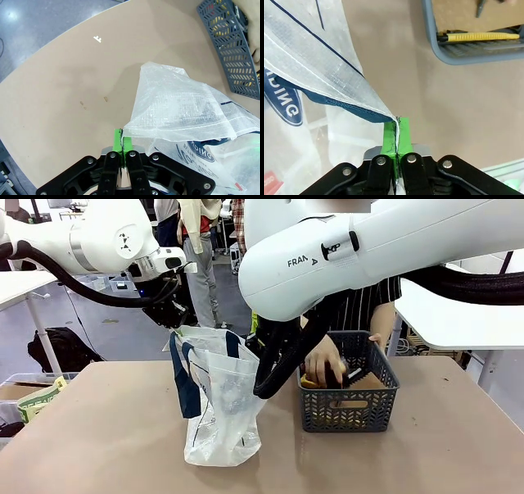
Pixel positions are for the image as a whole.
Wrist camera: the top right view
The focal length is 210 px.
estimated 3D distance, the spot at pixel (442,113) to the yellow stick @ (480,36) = 6 inches
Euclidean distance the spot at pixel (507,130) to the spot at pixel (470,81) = 5 inches
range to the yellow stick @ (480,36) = 11 inches
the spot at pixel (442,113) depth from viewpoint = 14 inches
